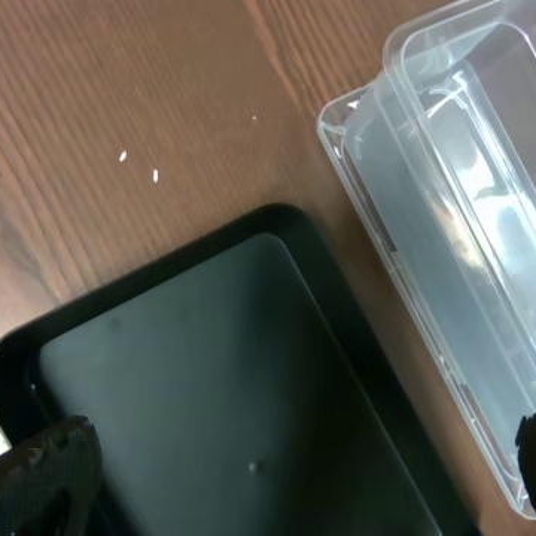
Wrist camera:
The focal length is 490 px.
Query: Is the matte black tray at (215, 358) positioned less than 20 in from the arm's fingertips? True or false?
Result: true
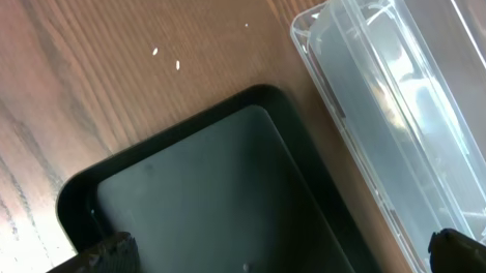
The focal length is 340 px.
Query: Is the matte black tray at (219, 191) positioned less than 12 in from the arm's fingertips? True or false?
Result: true
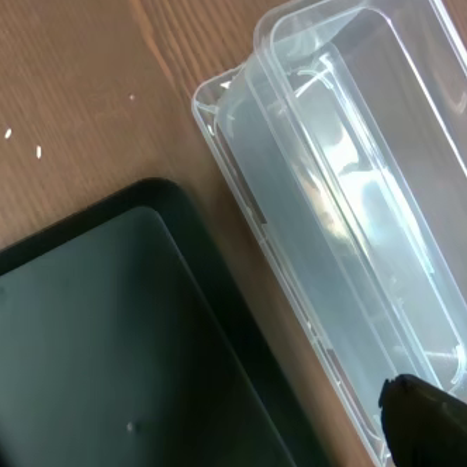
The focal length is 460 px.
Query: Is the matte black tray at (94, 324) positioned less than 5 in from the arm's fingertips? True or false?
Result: false
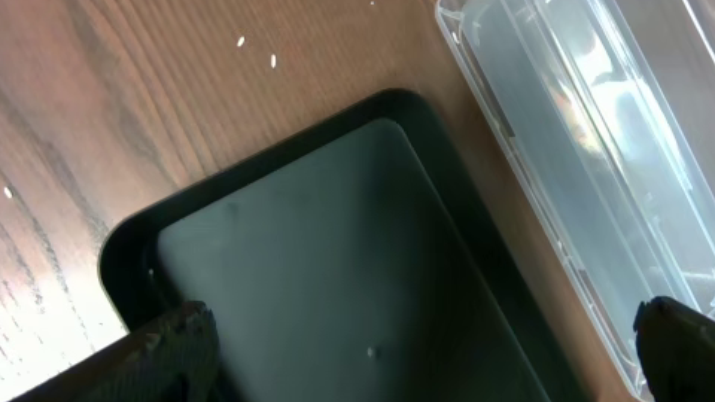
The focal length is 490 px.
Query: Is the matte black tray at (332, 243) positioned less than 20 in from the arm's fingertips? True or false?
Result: true
